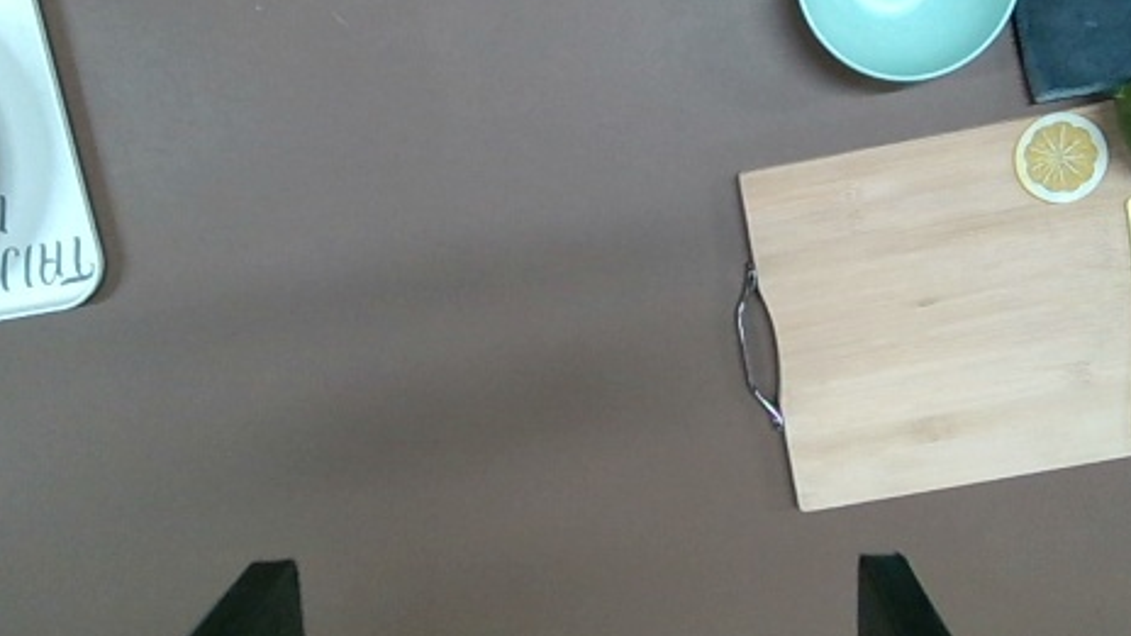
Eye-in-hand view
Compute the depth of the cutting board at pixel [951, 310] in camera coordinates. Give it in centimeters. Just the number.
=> 62.1
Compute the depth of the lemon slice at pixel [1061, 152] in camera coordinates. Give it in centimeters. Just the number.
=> 60.2
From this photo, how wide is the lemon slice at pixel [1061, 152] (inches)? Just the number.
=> 2.3
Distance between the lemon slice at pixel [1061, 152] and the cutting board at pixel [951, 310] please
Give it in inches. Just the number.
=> 4.8
